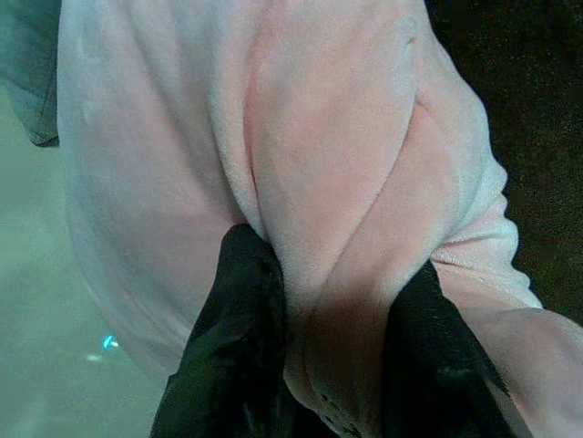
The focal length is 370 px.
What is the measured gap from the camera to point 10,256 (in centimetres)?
38.0

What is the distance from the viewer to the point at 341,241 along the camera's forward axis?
0.067m

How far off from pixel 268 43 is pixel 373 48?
0.067 ft

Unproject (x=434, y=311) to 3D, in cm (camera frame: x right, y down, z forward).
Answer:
(2.3, 1.6, 6.0)

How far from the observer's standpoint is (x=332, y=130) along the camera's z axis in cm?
6.9

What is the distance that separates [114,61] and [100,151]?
0.029 meters

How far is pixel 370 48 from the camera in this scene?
71 millimetres

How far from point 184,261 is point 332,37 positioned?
7.5 centimetres

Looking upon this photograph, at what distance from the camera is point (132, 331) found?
20.8 cm

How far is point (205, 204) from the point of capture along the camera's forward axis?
102 mm

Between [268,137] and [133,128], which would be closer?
[268,137]

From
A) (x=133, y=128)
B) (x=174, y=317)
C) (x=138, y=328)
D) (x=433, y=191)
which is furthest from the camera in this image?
(x=138, y=328)

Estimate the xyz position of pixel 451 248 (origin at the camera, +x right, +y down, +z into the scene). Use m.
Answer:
(0.050, 0.010, 0.116)

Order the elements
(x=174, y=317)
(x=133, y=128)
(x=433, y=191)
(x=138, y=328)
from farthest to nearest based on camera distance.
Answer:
(x=138, y=328) → (x=174, y=317) → (x=133, y=128) → (x=433, y=191)

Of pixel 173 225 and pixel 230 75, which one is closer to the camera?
pixel 230 75

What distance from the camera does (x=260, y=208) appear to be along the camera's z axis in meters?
0.074

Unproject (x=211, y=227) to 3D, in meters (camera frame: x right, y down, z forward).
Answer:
(-0.023, 0.003, 0.103)

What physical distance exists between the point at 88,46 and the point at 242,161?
0.252 ft

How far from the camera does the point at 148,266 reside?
0.412 ft

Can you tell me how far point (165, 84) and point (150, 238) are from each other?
0.157ft

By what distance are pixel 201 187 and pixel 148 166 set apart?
0.067 feet

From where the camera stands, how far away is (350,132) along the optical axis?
0.069 metres
